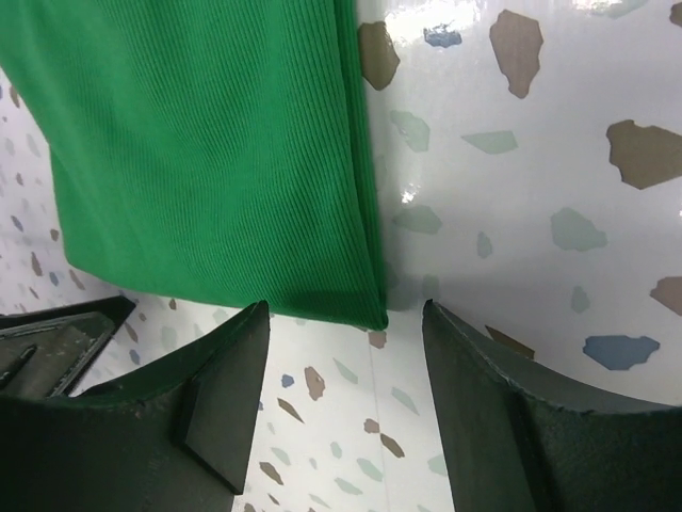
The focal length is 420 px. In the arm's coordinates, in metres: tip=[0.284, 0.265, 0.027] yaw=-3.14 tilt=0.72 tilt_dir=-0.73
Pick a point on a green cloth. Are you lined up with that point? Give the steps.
Green cloth: pixel (203, 123)
Spot straight below the gripper: (347, 311)
Offset right in the picture ≈ -0.058 m
Offset up in the picture ≈ 0.062 m
Picture right, in the arm's axes = (cos(yaw), sin(yaw)) = (cos(-3.14), sin(-3.14)) = (-1.000, -0.002)
Picture up, in the arm's axes = (-sin(yaw), cos(yaw)) = (0.002, -1.000)
Move = offset right · picture right + offset up · picture up = -0.058 · (-1.000, -0.002) + 0.062 · (0.002, -1.000) = (0.058, -0.062) m
Target = tip + move = (0.284, 0.265) + (0.058, -0.062) = (0.342, 0.203) m
Length of the move = √(0.058² + (-0.062)²) = 0.085 m
Lined up (within 0.02 m)? 0.085 ≥ 0.02, so no
